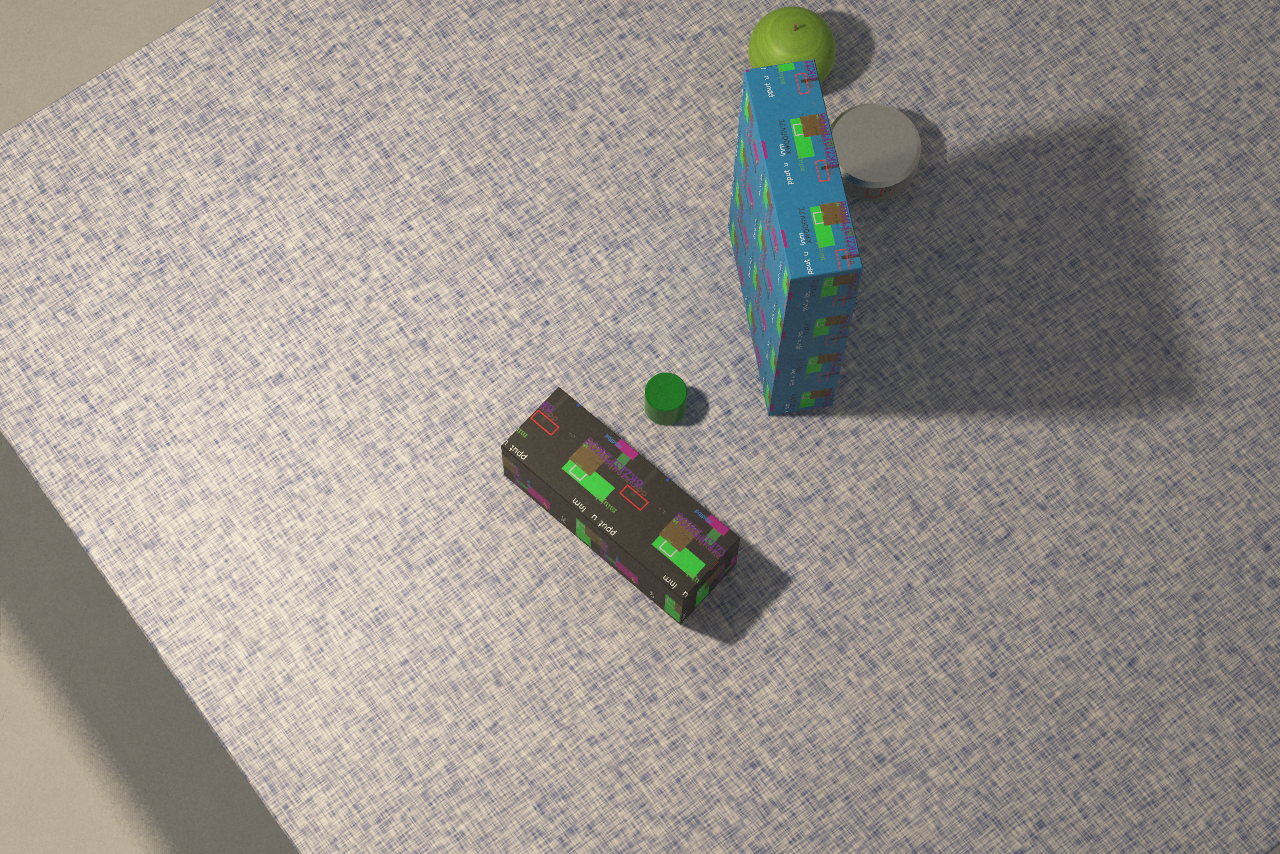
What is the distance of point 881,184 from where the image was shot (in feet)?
7.43

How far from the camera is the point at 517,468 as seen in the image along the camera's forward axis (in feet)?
7.04

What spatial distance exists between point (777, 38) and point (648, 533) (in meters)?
0.48

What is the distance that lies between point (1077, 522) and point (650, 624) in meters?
0.38

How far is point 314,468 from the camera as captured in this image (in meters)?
2.19

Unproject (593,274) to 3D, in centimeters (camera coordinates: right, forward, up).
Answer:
(-4.1, 226.5, 13.5)

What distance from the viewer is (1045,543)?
7.149ft

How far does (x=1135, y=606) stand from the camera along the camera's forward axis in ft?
7.08

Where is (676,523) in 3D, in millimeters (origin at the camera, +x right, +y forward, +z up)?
(30, 2106, -79)

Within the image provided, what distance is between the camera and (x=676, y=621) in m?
2.15

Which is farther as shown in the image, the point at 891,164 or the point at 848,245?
the point at 891,164

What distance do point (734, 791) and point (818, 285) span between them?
1.412ft

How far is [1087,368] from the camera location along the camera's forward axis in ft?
7.34

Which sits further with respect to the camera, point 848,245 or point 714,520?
point 714,520

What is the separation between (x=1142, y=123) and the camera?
91.62 inches

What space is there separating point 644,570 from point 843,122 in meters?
0.47

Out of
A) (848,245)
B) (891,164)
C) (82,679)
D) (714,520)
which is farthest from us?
(82,679)
